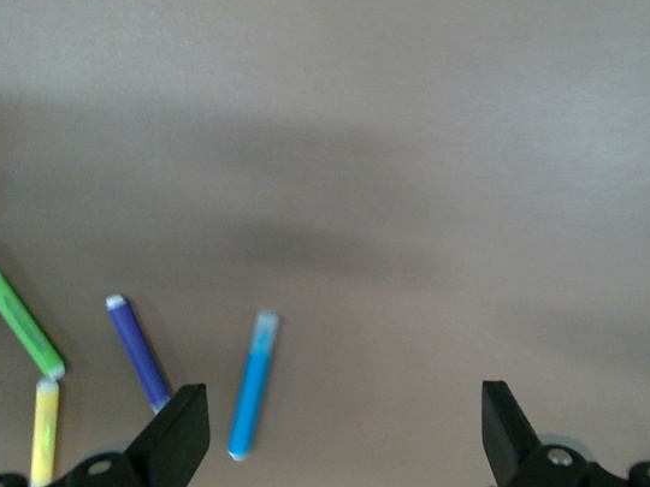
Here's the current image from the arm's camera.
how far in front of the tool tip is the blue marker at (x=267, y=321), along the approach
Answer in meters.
0.206 meters
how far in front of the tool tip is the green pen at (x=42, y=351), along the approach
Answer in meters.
0.225 meters
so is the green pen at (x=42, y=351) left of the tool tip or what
yes
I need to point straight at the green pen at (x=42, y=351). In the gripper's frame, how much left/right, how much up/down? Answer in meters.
left by 0.272 meters and down by 0.078 meters
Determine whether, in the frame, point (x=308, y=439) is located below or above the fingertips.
below
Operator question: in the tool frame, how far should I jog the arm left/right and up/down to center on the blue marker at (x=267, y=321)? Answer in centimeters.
left by 7.4 centimeters and down by 4.5 centimeters
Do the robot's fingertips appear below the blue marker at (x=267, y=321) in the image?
yes
